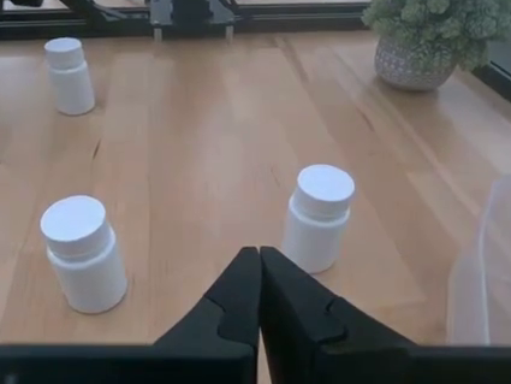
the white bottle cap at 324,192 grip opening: 3 cm.
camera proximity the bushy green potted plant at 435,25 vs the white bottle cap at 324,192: The white bottle cap.
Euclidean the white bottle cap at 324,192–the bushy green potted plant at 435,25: 28 cm.
